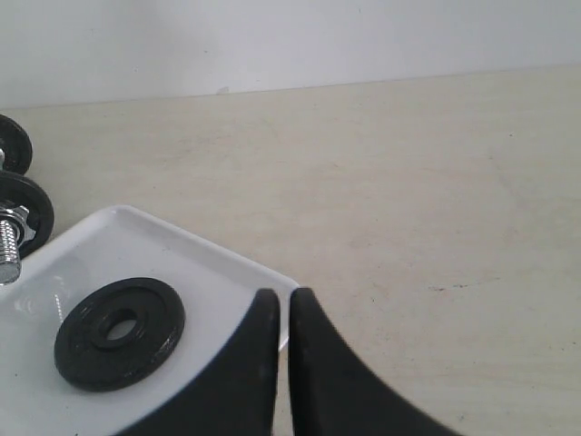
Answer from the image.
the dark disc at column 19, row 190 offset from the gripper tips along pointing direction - 28.1 cm
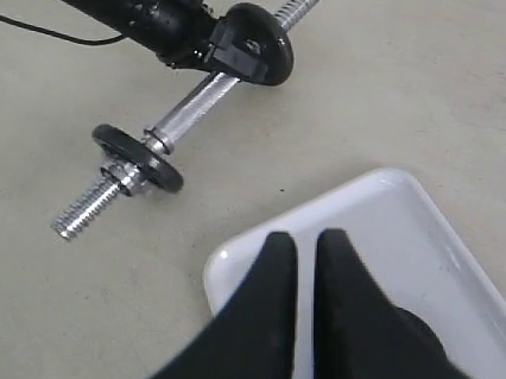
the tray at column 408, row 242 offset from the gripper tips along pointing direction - 30.8 cm
